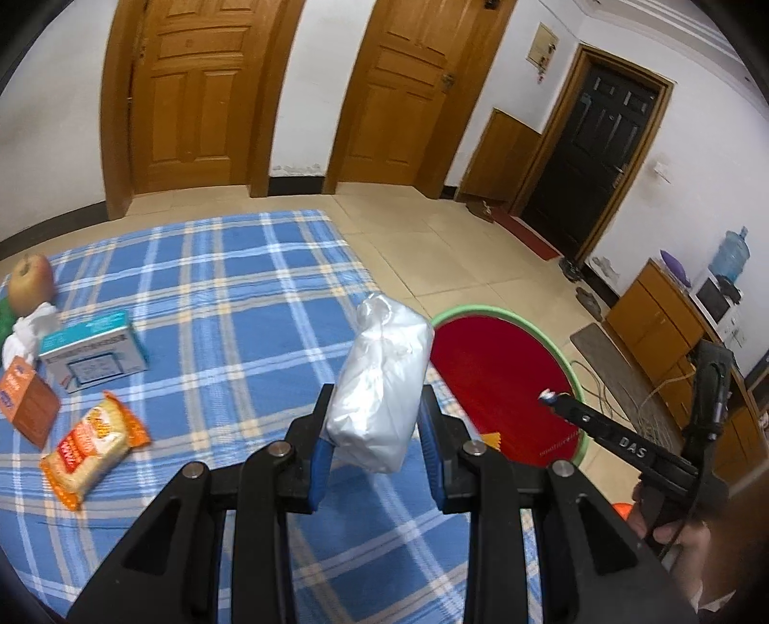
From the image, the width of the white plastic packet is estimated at 3.1 cm.
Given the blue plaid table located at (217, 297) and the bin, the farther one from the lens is the bin.
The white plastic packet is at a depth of 10.2 cm.
